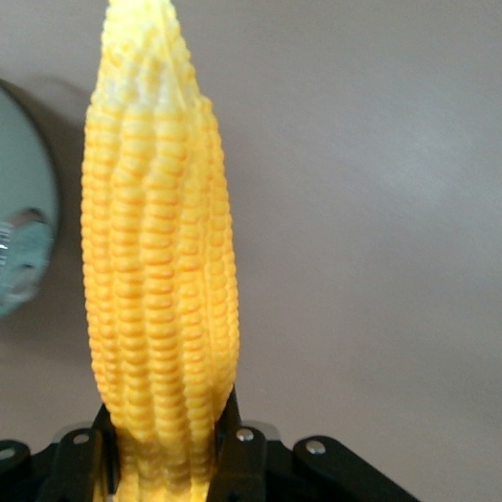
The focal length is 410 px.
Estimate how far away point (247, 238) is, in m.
0.380
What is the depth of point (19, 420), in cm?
48.5
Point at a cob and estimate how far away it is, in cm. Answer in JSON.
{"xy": [157, 229], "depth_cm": 10.8}
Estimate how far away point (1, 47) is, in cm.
37.0
